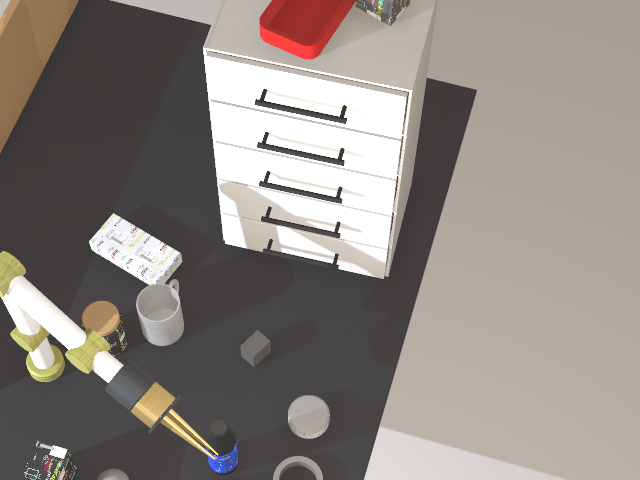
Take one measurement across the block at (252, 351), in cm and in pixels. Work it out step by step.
True span ≈ 6.2 cm
Edges: (245, 359), (266, 338)
Apparent span = √((266 − 245)² + (359 − 338)²) = 30 px
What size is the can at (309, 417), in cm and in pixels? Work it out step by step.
True span ≈ 8.8 cm
Edges: (309, 395), (309, 438)
Apparent span = 438 − 395 = 43 px
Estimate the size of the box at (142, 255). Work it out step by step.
True span ≈ 19.2 cm
Edges: (99, 229), (172, 273)
Apparent span = √((172 − 99)² + (273 − 229)²) = 85 px
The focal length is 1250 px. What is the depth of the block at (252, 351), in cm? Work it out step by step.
Depth = focal length × true span ÷ apparent span = 1250 × 6.2 ÷ 30 = 258.3 cm
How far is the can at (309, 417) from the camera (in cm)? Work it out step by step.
Depth = focal length × true span ÷ apparent span = 1250 × 8.8 ÷ 43 = 255.8 cm
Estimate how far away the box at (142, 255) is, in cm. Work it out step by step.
Depth = focal length × true span ÷ apparent span = 1250 × 19.2 ÷ 85 = 282.4 cm
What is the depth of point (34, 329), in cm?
243.0
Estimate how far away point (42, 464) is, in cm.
237.9
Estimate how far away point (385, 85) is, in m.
2.154
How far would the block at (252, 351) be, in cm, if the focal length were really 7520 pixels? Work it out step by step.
Depth = focal length × true span ÷ apparent span = 7520 × 6.2 ÷ 30 = 1554.1 cm
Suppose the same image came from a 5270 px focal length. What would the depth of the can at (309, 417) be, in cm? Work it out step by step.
Depth = focal length × true span ÷ apparent span = 5270 × 8.8 ÷ 43 = 1078.5 cm
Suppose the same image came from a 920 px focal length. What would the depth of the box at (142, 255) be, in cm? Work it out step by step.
Depth = focal length × true span ÷ apparent span = 920 × 19.2 ÷ 85 = 207.8 cm
